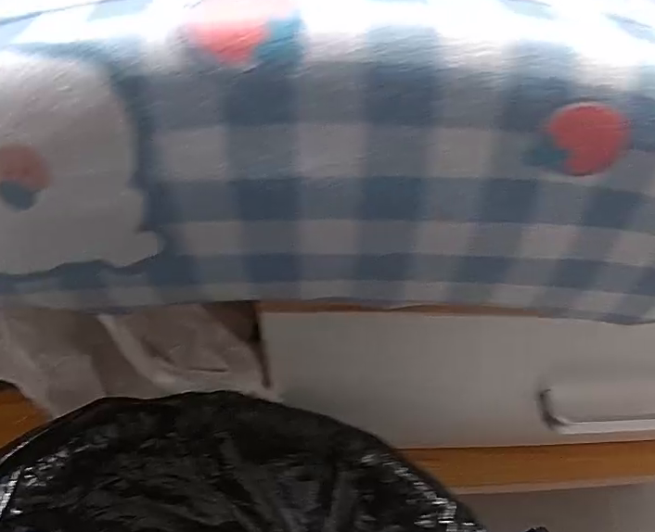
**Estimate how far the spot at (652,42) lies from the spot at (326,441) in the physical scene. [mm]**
~216 mm

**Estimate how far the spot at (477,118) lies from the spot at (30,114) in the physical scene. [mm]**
~97 mm

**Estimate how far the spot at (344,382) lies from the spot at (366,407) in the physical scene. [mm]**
~29 mm

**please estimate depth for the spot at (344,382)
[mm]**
Looks like 283 mm.

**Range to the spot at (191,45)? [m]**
It's about 0.108 m away.

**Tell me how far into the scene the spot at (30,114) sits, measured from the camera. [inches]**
Close to 4.4 in.

